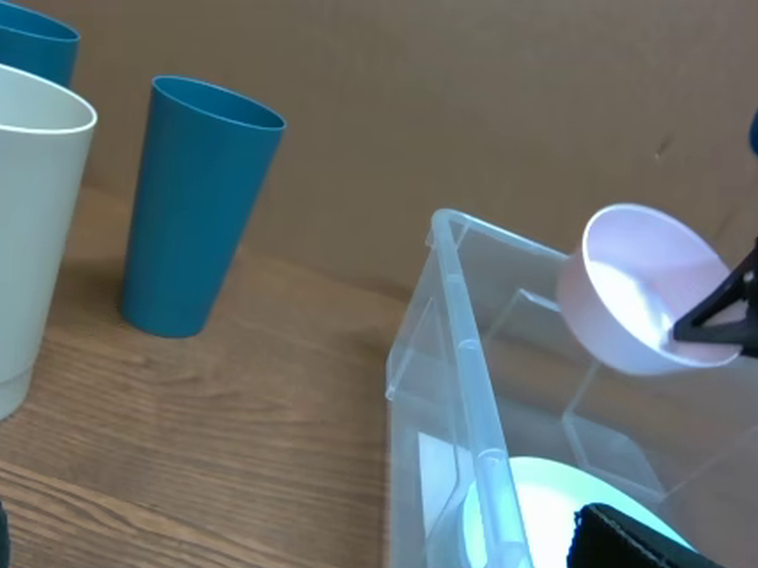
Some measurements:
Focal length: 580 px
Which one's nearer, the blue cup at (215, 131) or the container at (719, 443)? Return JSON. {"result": "blue cup"}
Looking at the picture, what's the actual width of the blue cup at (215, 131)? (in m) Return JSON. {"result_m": 0.072}
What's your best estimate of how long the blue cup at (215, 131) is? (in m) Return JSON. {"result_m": 0.180}
